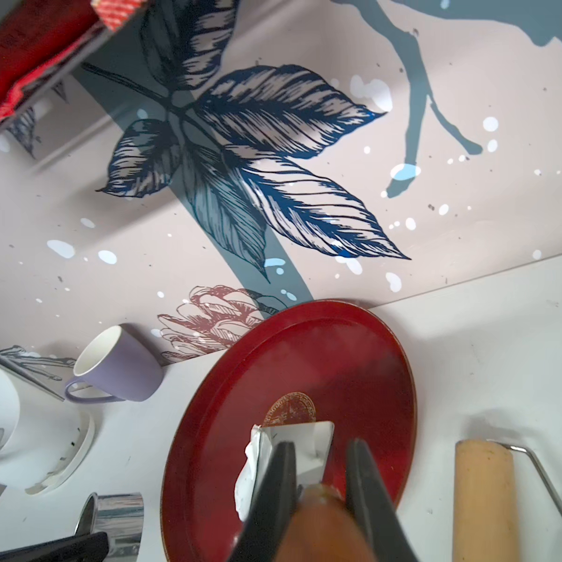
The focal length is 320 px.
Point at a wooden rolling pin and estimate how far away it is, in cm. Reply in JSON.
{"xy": [486, 531], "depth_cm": 19.7}
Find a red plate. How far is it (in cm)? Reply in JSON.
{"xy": [318, 364], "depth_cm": 39.6}
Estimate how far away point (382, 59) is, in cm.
27.8
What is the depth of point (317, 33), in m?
0.269
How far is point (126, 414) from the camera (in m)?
0.511
